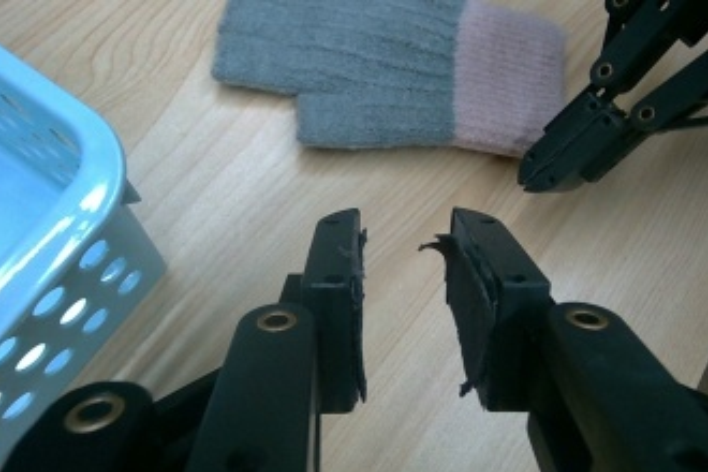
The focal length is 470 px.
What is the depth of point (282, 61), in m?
0.20
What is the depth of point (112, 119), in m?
0.19
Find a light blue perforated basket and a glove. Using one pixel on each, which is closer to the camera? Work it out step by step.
Light blue perforated basket: pixel (41, 264), depth: about 8.7 cm
Glove: pixel (415, 71), depth: about 20.7 cm
Depths: 8.7 < 20.7
Answer: light blue perforated basket
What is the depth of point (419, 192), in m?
0.20
